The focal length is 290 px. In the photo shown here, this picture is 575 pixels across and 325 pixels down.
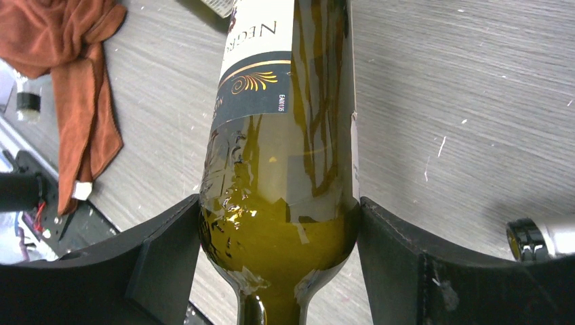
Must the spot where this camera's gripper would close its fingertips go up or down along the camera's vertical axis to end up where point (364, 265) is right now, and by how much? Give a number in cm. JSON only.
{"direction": "down", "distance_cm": 2.5}

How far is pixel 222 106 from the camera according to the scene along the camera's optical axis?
129mm

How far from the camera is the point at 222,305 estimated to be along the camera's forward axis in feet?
1.023

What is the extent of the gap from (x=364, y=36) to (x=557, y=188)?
18.9 cm

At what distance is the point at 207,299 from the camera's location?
0.321 meters

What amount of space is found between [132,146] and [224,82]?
0.316m

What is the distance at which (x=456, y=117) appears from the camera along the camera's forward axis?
0.229 meters

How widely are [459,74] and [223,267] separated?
0.231 m

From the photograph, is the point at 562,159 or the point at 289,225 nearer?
the point at 289,225

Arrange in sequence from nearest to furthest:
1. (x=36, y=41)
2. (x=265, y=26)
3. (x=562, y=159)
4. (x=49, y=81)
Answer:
(x=265, y=26) → (x=562, y=159) → (x=36, y=41) → (x=49, y=81)

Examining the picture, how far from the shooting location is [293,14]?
0.131 m

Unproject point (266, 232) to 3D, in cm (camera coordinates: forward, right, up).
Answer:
(10.1, -0.6, -2.3)

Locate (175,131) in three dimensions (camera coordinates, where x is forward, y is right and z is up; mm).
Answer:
(364, -134, 44)

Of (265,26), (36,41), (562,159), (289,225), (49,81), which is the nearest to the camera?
(289,225)

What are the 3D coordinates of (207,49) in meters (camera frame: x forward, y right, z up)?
(0.352, -0.092, 0.141)

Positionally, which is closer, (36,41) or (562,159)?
(562,159)

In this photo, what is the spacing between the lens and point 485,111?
221 millimetres

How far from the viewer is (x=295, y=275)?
10.2cm

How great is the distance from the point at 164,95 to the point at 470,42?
0.337m

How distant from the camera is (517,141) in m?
0.211

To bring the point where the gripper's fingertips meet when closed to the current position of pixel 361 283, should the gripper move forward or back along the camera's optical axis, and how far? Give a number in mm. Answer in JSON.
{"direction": "forward", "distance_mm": 102}

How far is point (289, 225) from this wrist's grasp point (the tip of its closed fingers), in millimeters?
47

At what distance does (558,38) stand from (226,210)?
0.259 m

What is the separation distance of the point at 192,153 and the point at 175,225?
0.253 meters

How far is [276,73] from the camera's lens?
121 millimetres

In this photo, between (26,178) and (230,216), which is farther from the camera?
(26,178)

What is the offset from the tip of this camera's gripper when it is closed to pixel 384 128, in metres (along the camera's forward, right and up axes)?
(0.104, 0.090, 0.051)
